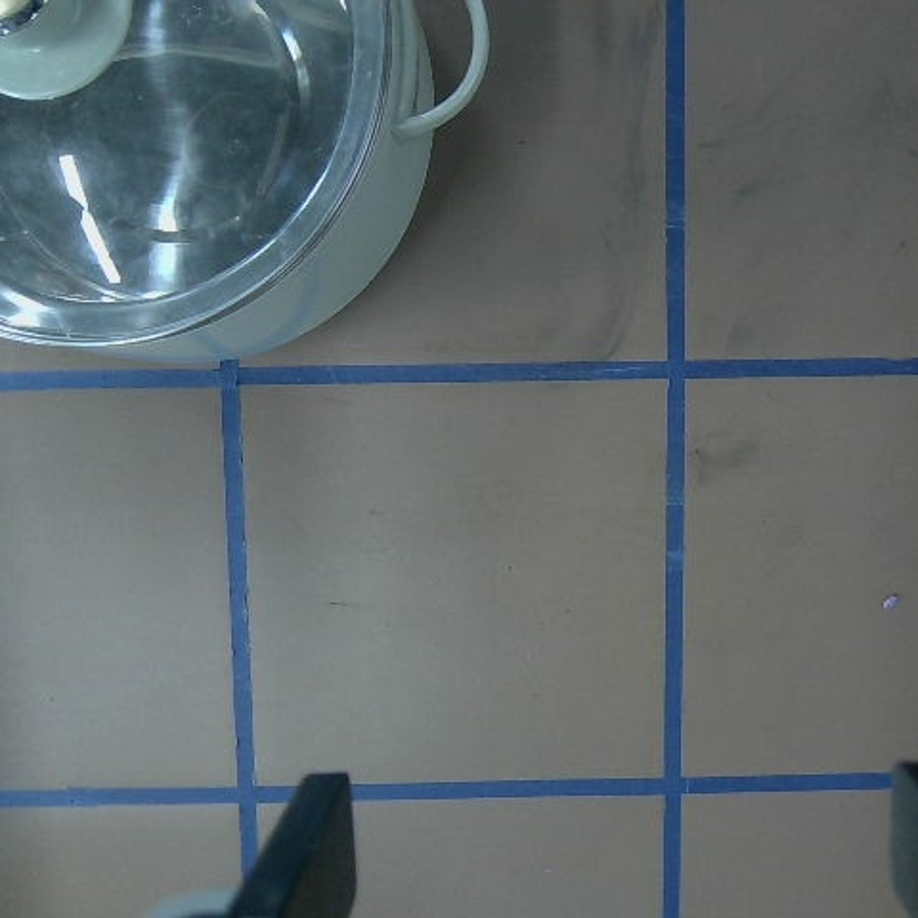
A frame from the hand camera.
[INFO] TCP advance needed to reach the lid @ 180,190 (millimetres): 258
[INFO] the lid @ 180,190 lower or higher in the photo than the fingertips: higher
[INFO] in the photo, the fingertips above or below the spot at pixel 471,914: above
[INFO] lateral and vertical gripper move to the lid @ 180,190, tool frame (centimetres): left: 18.1, then up: 15.8
